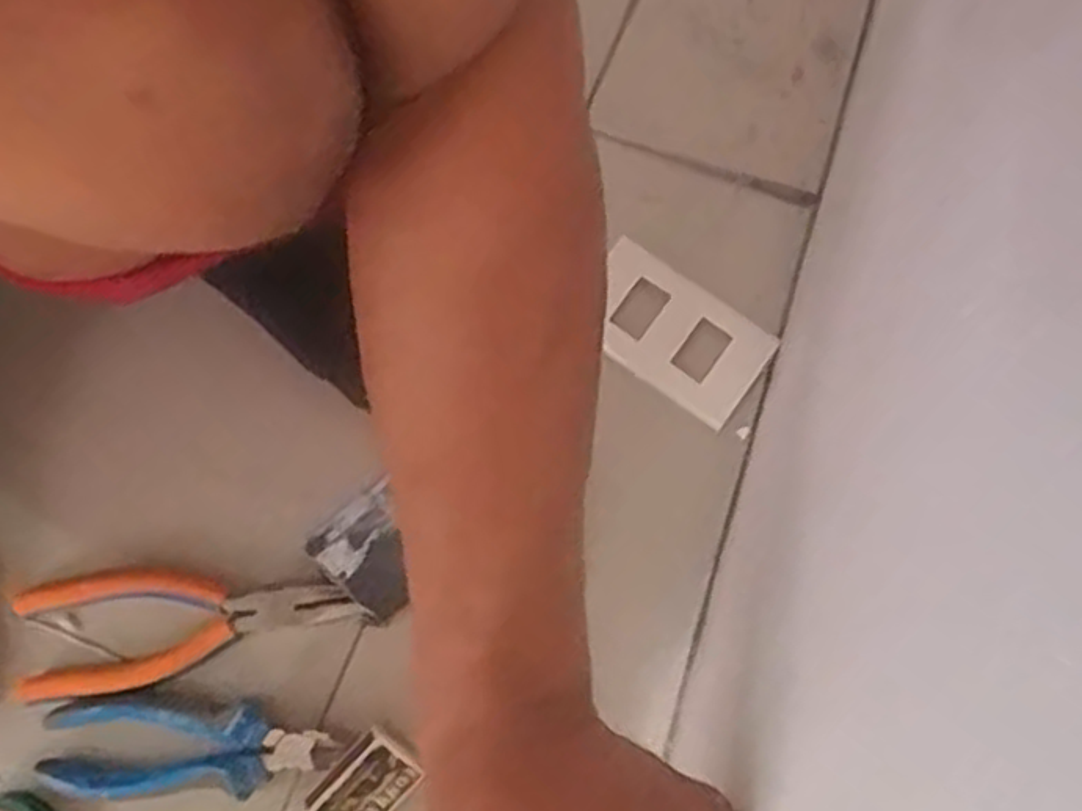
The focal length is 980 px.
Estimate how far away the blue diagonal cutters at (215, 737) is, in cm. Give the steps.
Opposite edges: (37, 761), (333, 757)
Real span across the view: about 15.8 cm
Span in pixels = sqrt((333 - 37)^2 + (761 - 757)^2) = 296 px
Distance from the camera = focal length * real span / span in pixels = 980 * 15.8 / 296 = 52.3 cm
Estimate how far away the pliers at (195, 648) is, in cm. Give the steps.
Opposite edges: (13, 697), (364, 612)
Real span across the view: about 19.8 cm
Span in pixels = sqrt((364 - 13)^2 + (697 - 612)^2) = 361 px
Distance from the camera = focal length * real span / span in pixels = 980 * 19.8 / 361 = 53.8 cm
